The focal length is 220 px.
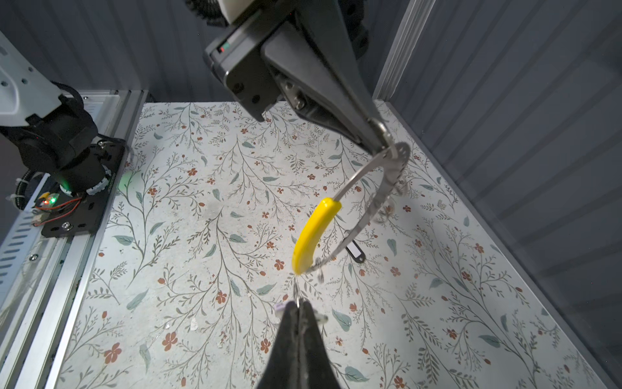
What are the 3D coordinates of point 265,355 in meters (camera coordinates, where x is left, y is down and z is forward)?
(0.044, 0.204, 0.286)

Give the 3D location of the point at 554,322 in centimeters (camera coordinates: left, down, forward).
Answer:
(-42.0, 20.5, 35.9)

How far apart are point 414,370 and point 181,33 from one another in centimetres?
76.9

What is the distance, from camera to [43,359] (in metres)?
0.257

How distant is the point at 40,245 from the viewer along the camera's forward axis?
330 mm

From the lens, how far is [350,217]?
0.432 meters

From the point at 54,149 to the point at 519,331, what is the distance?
0.740m

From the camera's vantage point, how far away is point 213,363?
0.900 ft

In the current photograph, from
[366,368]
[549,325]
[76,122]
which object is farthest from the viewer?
[549,325]

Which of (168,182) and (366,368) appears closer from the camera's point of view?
(366,368)

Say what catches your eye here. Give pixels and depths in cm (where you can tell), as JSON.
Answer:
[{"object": "keyring", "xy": [394, 175]}, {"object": "black-rimmed tag", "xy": [354, 250], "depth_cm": 38.7}]

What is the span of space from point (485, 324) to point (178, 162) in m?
0.616

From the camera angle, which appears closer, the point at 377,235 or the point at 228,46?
the point at 228,46

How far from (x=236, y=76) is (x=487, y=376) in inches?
18.14

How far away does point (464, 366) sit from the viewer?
1.007 feet

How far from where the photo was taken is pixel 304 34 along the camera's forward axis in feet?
0.380

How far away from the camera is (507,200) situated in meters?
0.453

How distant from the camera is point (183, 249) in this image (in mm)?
354
